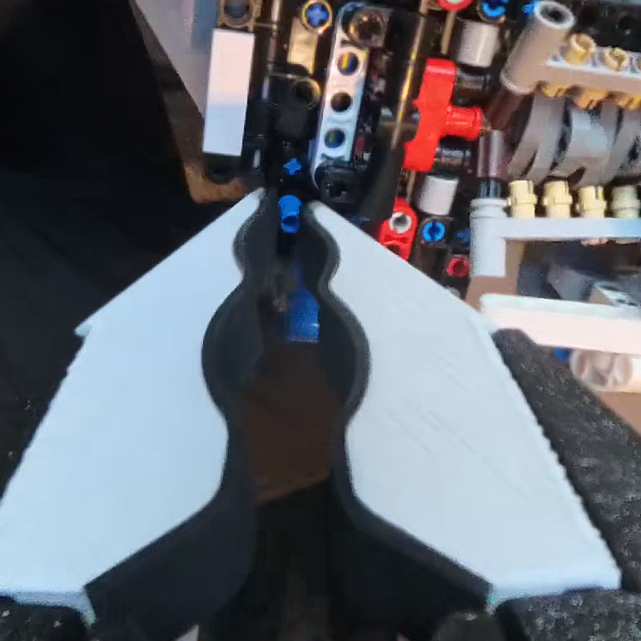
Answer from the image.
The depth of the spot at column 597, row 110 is 13.5cm.
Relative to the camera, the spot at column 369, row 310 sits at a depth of 10.1cm.
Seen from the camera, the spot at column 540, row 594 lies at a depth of 6.7cm.
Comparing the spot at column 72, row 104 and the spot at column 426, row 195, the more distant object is the spot at column 72, row 104.
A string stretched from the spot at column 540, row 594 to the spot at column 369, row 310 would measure 4.6cm.
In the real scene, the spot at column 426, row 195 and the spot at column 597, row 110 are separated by 3.8cm, point to point.
